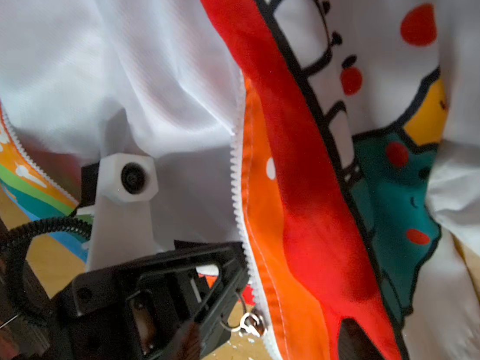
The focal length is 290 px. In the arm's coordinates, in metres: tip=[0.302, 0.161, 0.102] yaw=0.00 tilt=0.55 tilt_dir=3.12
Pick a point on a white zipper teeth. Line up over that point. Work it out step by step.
White zipper teeth: at (6, 121)
Spot straight below the gripper: (346, 196)
Gap right in the picture ~ -0.257 m
Gap up in the picture ~ 0.017 m
Picture right, in the arm's axes = (cos(yaw), sin(yaw)) = (cos(0.00), sin(0.00)) = (1.000, 0.000)
Picture up, in the arm's axes = (-sin(yaw), cos(yaw)) = (0.000, 1.000)
Move = gap right * picture right + gap up * picture up = -0.257 * (1.000, 0.000) + 0.017 * (0.000, 1.000) = (-0.257, 0.017) m
Goal = tip + move = (0.302, 0.161) + (-0.257, 0.017) = (0.045, 0.178) m
Distance to move = sqrt((-0.257)**2 + 0.017**2) = 0.258 m
Lined up before the move (within 0.02 m)? 0.258 >= 0.02, so no
